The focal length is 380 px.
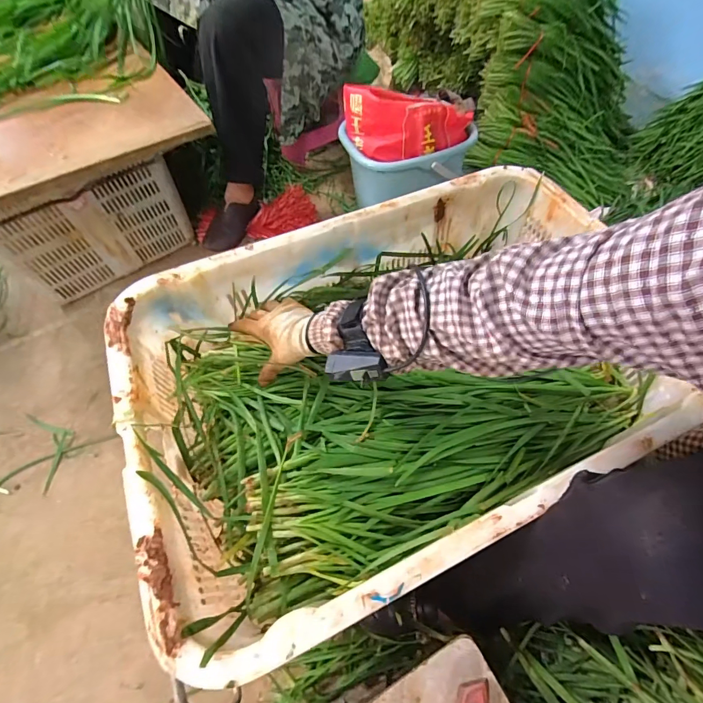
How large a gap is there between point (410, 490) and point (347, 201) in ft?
3.100

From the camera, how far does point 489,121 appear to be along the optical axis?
114.9cm

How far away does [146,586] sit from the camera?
0.329 m

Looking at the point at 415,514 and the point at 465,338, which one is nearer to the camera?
the point at 465,338

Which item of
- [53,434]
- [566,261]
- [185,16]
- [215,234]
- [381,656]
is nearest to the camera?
[566,261]

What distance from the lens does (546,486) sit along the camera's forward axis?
13.53 inches

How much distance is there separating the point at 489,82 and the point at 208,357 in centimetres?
115.7

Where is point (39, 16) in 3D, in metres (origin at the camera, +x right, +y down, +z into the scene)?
(-0.709, -0.763, 0.961)

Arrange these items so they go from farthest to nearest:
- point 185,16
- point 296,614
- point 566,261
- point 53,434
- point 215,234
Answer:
point 185,16 > point 215,234 > point 53,434 > point 296,614 > point 566,261

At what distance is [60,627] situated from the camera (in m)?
0.621

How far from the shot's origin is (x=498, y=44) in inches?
40.60

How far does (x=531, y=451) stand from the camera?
51.2cm

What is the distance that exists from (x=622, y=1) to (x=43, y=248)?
5.634 ft

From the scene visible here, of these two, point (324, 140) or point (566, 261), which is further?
point (324, 140)

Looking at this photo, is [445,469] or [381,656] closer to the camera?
[445,469]

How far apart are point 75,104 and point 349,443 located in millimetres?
799

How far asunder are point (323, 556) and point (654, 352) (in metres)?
0.370

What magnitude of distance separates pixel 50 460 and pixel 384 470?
0.712m

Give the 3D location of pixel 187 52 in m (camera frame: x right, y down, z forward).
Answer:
(-0.441, -0.812, 1.110)

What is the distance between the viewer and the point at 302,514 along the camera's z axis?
43.3cm

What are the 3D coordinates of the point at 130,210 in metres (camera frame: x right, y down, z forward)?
(-0.503, -0.319, 0.925)

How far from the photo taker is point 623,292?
225 mm

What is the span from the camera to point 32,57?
789mm
